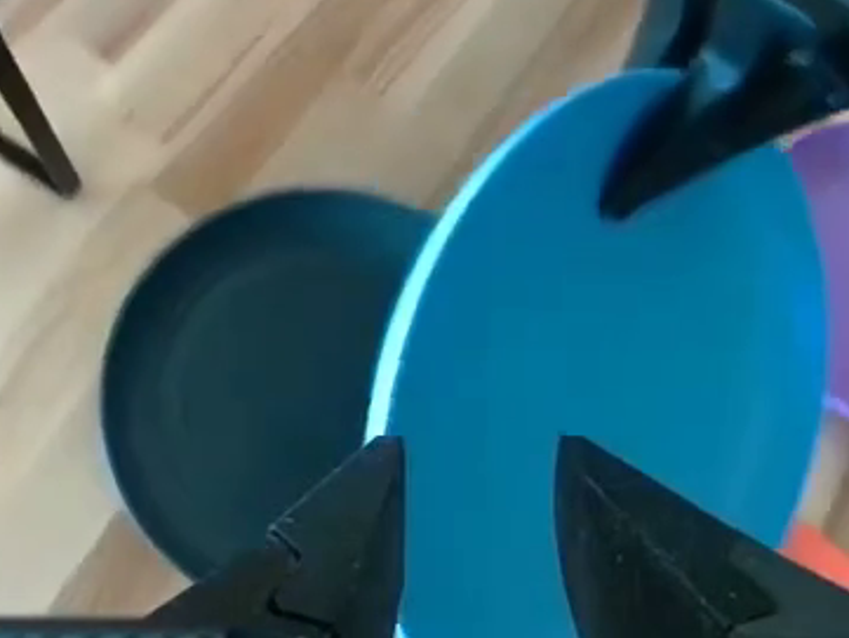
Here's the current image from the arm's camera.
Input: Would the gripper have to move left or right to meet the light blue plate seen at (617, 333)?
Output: Right
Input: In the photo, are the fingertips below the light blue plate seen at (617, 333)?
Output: Yes
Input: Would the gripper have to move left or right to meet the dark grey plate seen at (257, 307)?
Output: Left
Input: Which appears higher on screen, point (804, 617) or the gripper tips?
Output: The gripper tips
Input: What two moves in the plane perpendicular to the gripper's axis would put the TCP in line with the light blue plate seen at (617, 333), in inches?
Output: Right 2.1 inches; down 1.1 inches
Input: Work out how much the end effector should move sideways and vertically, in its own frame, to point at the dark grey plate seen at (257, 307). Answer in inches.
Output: Left 3.5 inches; down 2.1 inches
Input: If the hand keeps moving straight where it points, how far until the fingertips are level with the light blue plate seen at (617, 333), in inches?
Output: 5.5 inches
